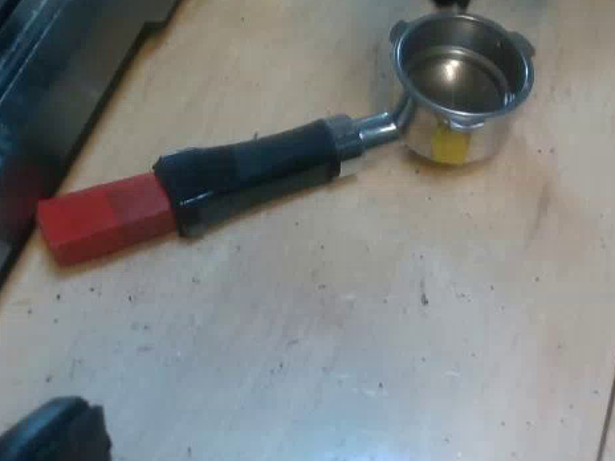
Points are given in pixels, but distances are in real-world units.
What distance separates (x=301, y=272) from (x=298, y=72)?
0.332 feet

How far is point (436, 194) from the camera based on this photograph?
346 millimetres

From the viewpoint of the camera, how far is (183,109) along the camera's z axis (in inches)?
14.26

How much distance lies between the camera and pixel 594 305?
32.3 centimetres

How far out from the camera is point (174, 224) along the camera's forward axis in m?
0.319

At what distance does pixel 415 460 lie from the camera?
292 mm

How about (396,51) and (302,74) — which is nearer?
(396,51)

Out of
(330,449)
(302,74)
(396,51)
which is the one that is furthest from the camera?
(302,74)

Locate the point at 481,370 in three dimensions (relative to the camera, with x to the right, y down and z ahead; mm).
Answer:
(68, 55, 309)

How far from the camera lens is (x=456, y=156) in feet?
1.097

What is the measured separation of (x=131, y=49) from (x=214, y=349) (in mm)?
150

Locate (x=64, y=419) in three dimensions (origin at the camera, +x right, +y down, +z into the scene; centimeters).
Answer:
(-3.2, 2.5, 10.7)

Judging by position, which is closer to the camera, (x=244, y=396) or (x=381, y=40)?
(x=244, y=396)

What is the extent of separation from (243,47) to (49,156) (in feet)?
0.359

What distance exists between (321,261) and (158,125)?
3.77 inches

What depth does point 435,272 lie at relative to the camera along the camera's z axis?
0.328 metres

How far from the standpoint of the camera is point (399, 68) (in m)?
0.325
